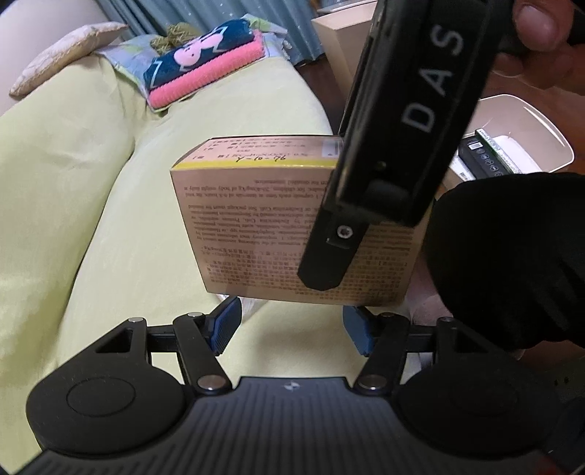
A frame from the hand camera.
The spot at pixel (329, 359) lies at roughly 20 centimeters from the camera.
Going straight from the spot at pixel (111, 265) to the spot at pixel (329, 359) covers 43 centimeters.
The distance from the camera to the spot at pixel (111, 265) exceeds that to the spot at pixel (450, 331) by 35 centimeters.
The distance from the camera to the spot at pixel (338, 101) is 126 centimeters.
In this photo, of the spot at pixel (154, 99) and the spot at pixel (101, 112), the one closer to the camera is the spot at pixel (101, 112).
